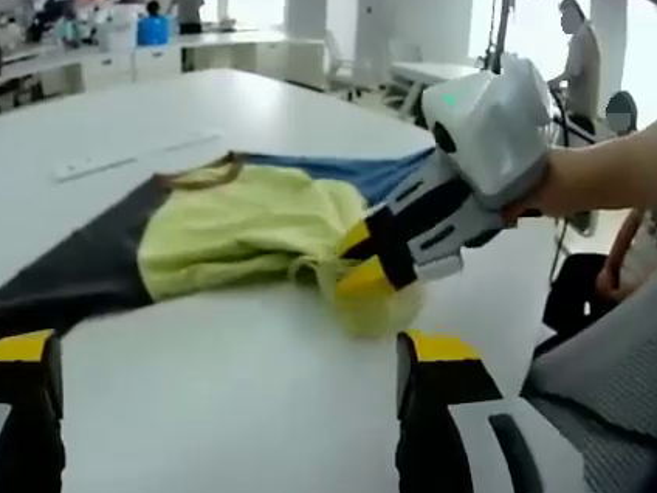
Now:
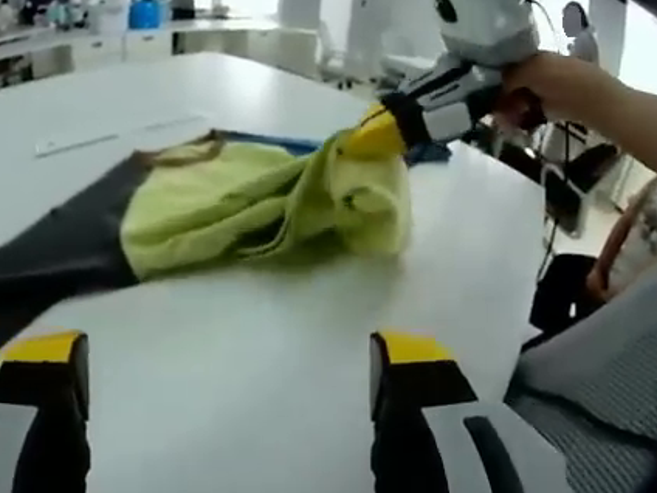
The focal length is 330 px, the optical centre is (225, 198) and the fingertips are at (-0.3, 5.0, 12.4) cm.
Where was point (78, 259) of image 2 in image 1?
[96, 281]
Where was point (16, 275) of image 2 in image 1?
[36, 297]
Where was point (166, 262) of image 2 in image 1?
[186, 284]
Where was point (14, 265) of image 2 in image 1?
[35, 288]
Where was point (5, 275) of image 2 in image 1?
[26, 297]
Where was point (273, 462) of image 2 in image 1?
[296, 466]
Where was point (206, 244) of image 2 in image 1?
[225, 266]
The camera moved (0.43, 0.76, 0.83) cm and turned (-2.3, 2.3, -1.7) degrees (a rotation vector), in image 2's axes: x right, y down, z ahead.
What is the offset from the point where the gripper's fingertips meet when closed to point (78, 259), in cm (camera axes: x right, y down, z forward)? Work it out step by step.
In image 1: (96, 281)
Lens distortion: too large to triangulate
Depth: about 25.5 cm
Right of the camera: about -12.5 cm
Down from the camera: about 5.2 cm
Offset = (right, down, depth) - fingertips = (-12.5, 5.2, 25.5) - (-0.3, 5.0, 12.4) = (-12.2, 0.2, 13.1) cm
Would the fingertips close on that exact spot? no
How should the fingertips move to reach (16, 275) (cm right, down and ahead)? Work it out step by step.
In image 1: (36, 297)
Lens distortion: too large to triangulate
Depth: about 22.3 cm
Right of the camera: about -17.0 cm
Down from the camera: about 6.3 cm
Offset = (right, down, depth) - fingertips = (-17.0, 6.3, 22.3) - (-0.3, 5.0, 12.4) = (-16.7, 1.3, 9.9) cm
Would the fingertips close on that exact spot? no
